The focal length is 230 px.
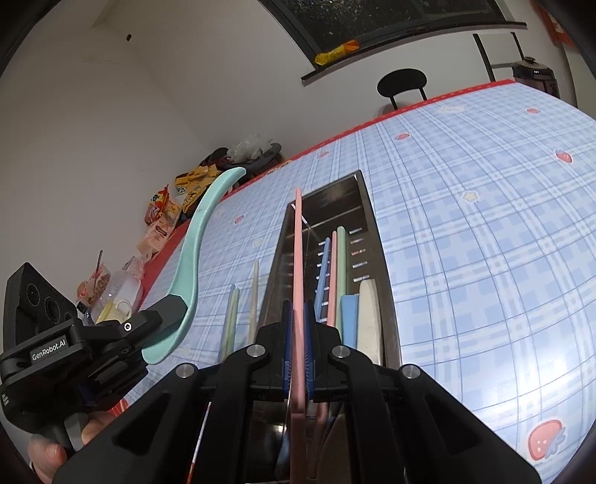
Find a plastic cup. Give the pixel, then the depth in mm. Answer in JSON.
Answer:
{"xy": [111, 298], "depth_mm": 436}

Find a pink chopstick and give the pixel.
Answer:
(298, 253)

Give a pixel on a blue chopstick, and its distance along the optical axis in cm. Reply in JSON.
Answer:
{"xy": [323, 268], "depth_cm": 21.5}

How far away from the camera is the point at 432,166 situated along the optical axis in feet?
0.749

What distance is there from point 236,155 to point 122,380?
1.153 meters

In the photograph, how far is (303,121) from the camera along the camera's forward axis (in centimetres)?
114.0

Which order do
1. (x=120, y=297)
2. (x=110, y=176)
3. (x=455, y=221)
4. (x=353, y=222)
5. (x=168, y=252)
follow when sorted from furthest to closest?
(x=110, y=176), (x=168, y=252), (x=120, y=297), (x=353, y=222), (x=455, y=221)

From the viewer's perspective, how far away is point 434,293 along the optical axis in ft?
0.450

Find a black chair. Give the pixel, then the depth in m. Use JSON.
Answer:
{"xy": [402, 83], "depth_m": 0.741}

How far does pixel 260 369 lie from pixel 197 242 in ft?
0.288

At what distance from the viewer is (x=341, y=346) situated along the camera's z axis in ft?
0.262

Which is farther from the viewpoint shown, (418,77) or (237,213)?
(418,77)

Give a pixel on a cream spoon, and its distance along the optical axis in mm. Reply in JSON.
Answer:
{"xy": [368, 312], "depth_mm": 126}

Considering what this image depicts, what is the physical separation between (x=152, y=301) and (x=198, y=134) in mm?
1223

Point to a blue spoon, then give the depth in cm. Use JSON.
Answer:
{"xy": [349, 316], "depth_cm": 14.6}

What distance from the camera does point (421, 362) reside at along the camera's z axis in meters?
0.112

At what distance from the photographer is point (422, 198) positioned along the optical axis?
207 mm

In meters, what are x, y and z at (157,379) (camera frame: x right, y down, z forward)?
(-0.198, 0.188, 0.243)

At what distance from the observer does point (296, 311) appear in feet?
0.386

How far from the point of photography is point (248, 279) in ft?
0.942

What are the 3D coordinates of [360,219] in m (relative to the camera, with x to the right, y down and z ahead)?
(0.069, -0.031, 0.241)

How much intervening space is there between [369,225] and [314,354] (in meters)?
0.114

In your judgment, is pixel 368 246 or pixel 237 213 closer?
pixel 368 246
